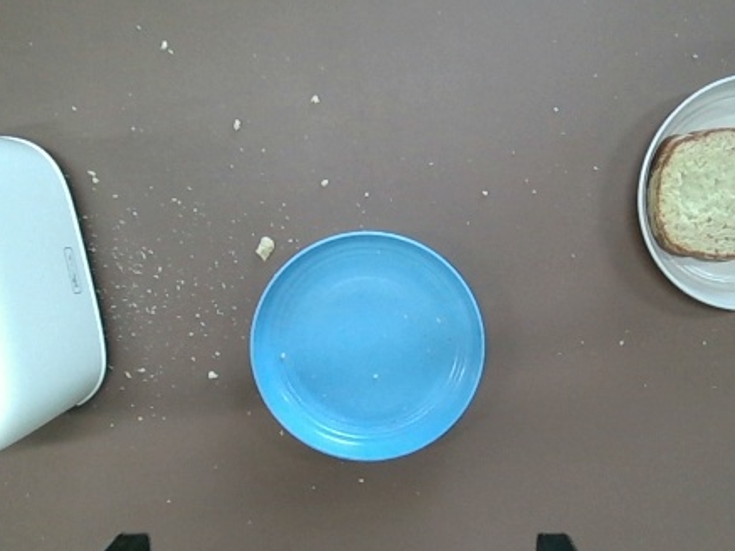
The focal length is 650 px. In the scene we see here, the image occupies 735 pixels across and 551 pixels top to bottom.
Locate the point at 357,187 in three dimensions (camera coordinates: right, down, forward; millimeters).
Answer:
(-8, -75, 561)

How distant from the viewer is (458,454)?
1.910ft

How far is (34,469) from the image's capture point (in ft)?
1.913

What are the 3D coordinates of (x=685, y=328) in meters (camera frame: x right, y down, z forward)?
(0.284, 0.047, 0.571)

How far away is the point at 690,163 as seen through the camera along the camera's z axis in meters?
0.534

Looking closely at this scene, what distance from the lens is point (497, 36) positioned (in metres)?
0.549

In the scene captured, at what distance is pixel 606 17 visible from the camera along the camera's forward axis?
1.795 feet

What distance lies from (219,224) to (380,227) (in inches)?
5.43

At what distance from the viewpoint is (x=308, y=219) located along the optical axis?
563 mm

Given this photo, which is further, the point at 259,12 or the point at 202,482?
the point at 202,482

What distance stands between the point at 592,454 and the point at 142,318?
0.421m

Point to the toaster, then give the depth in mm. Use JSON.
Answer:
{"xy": [4, 296], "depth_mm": 423}

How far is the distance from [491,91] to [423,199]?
0.107 metres

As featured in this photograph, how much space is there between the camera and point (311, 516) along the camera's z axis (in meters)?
0.588

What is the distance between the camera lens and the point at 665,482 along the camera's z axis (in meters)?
0.584

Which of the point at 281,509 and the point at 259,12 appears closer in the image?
the point at 259,12

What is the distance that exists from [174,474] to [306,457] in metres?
0.121
